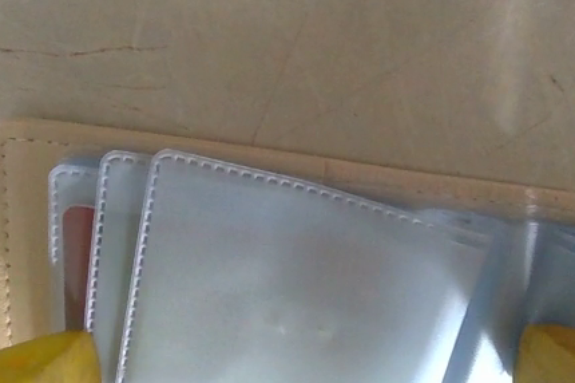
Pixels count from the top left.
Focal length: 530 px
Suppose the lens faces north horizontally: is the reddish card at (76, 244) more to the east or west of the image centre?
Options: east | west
west
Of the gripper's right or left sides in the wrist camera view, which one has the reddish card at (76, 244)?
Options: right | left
left
